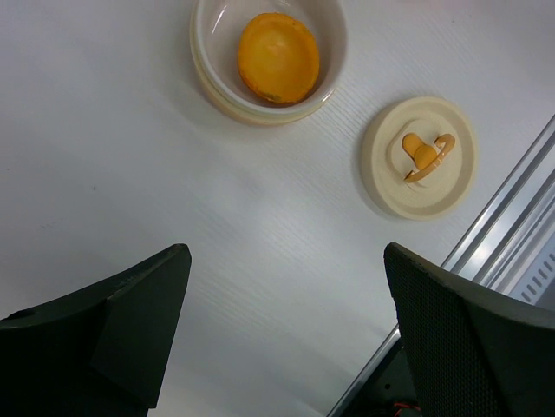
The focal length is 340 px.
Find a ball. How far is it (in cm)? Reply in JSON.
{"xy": [277, 57], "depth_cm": 24.9}
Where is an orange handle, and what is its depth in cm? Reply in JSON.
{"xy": [440, 156], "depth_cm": 29.6}
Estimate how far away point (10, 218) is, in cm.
25.0
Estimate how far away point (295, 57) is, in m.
0.252
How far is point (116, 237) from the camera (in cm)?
27.0
